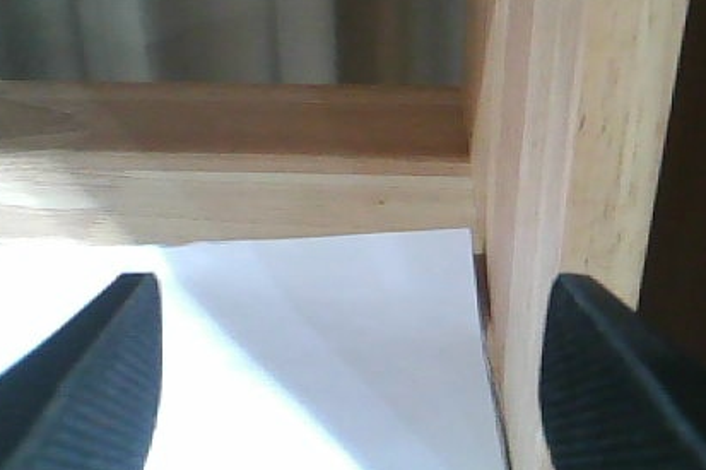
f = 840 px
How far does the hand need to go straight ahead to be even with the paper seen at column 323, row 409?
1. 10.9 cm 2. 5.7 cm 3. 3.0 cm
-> 1
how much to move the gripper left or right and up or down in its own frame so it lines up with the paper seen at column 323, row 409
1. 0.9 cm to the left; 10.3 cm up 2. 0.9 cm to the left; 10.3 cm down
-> 2
